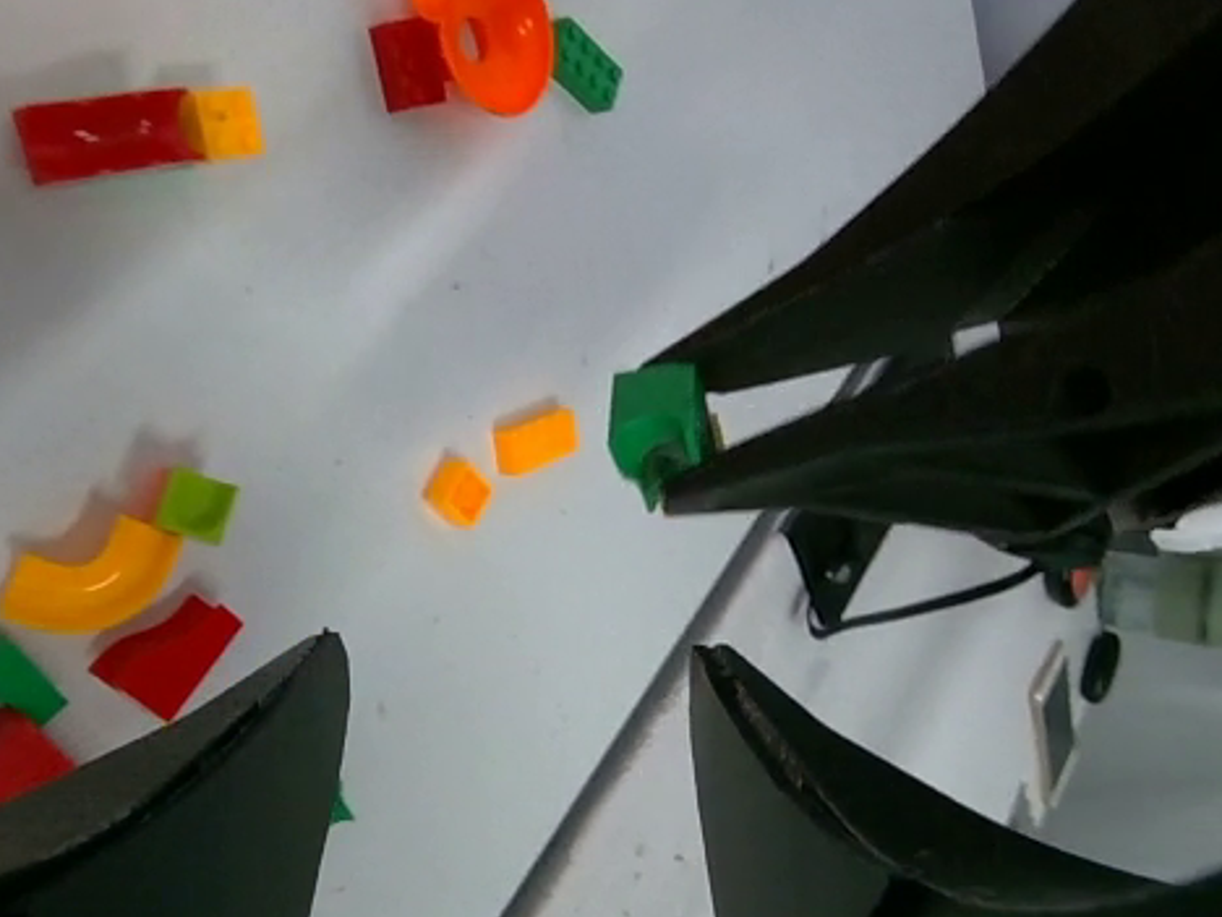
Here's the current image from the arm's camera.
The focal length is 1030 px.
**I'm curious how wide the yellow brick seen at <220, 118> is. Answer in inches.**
0.7

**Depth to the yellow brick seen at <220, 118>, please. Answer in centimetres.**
24.1

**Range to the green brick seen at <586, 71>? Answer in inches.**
13.6

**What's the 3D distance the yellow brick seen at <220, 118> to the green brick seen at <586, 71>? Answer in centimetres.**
14.9

